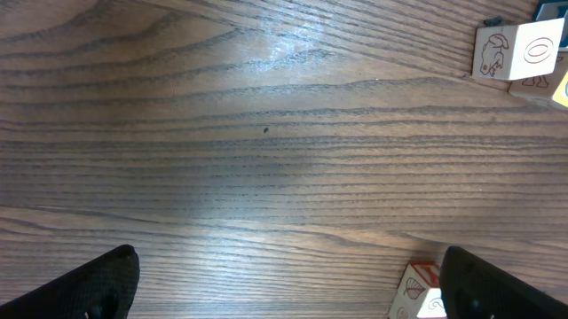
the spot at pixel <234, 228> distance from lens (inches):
7.8
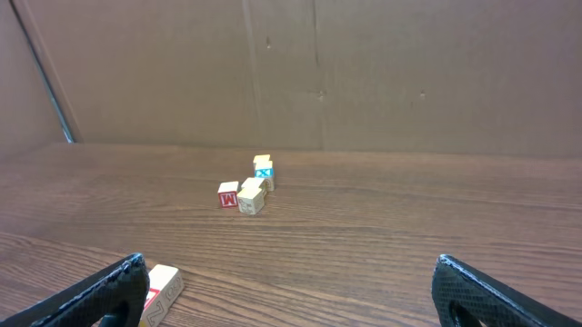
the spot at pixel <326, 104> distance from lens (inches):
23.8
